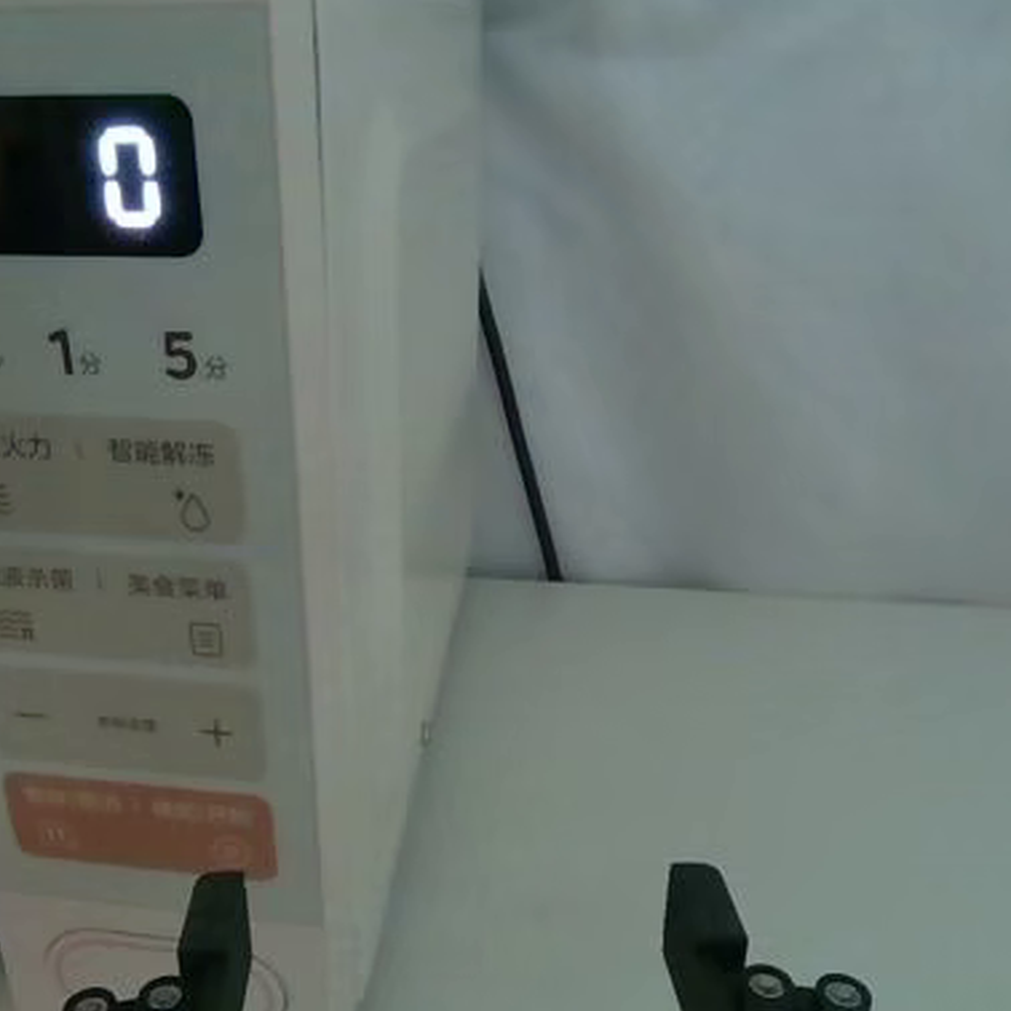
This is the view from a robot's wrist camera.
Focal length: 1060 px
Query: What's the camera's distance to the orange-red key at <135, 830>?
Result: Roughly 21.7 cm
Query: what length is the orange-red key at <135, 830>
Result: Roughly 5.7 cm
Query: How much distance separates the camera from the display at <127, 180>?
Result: Roughly 15.9 cm
